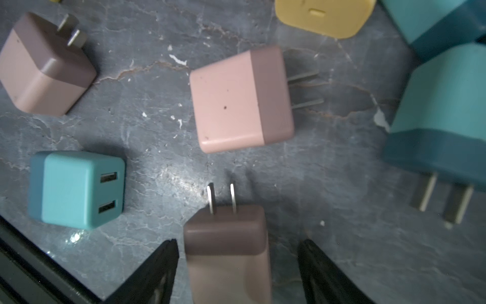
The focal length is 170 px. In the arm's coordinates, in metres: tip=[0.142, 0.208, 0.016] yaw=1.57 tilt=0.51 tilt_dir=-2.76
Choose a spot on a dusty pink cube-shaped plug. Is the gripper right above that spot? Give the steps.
Dusty pink cube-shaped plug: pixel (227, 252)
Going straight down, the gripper lands at: (238, 248)
Offset right in the image: about -0.003 m
Offset up in the image: about 0.006 m (measured in the arm's xy plane; from this camera angle, the point appears below the landing spot)
Image right, in the arm's axes = (cos(yaw), sin(yaw)) = (cos(1.57), sin(1.57)) = (0.001, 1.000)
Image up, in the arm's axes = (-sin(yaw), cos(yaw)) = (-1.000, 0.001)
Move = offset right * image right + offset up * image up = -0.003 * (0.001, 1.000) + 0.006 * (-1.000, 0.001) = (-0.006, -0.003) m
Target = tip + move = (0.142, 0.208) + (-0.006, -0.003) = (0.136, 0.205) m
Length of the move = sqrt((-0.006)^2 + (-0.003)^2) = 0.007 m
Lined up (within 0.02 m)? 0.007 < 0.02, so yes
